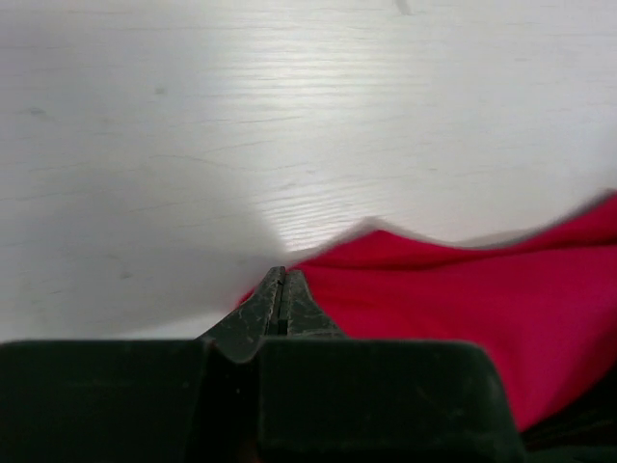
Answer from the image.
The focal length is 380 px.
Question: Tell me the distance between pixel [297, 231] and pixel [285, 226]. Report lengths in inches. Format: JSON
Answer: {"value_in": 0.2}

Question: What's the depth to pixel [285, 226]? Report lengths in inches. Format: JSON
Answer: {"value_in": 5.9}

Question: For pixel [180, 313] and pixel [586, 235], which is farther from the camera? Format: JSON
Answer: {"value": "pixel [586, 235]"}

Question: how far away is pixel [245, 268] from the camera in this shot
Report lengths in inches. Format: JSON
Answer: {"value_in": 5.9}

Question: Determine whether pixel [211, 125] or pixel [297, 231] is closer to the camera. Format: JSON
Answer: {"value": "pixel [211, 125]"}

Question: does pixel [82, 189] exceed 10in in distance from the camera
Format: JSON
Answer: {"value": false}

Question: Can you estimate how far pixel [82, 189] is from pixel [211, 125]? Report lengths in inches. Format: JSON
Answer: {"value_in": 1.9}

